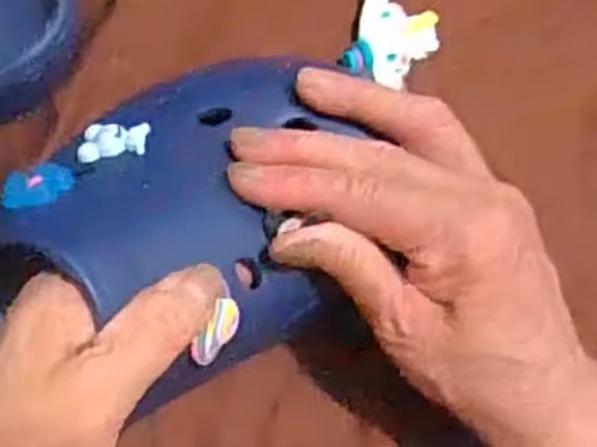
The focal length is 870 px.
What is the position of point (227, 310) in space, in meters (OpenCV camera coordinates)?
(-0.024, 0.029, 0.288)

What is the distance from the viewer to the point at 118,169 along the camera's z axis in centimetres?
31.1

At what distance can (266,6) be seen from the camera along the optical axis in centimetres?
40.7

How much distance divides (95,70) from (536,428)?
0.739 ft

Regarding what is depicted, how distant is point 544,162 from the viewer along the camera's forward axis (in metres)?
0.40

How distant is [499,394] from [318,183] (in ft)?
0.30

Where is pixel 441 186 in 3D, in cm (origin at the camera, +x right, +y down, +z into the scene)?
(4.2, -1.0, 29.9)

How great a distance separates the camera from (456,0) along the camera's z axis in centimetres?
41.5

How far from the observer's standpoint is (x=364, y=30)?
0.39 m

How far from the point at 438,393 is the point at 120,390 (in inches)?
4.48

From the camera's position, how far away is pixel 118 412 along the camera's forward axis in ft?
0.81

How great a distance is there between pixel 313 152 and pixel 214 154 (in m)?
0.04

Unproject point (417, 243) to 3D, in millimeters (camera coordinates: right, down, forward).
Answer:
(35, 8, 294)

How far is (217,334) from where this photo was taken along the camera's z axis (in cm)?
28.7

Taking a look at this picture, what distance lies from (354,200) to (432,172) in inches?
1.06

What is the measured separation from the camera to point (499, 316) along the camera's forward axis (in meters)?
0.30

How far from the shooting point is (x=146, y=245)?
29.6cm

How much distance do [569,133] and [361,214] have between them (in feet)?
0.47
